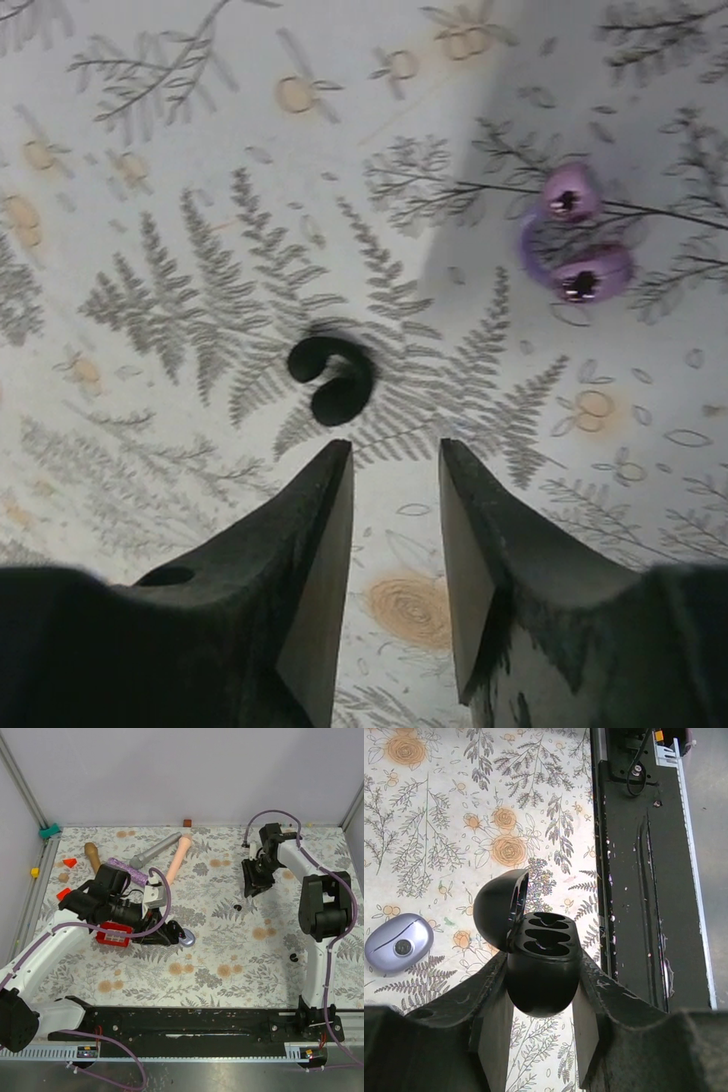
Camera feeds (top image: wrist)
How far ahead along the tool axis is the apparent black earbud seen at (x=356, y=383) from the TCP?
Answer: 0.035 metres.
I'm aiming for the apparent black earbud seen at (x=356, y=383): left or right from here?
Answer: Left.
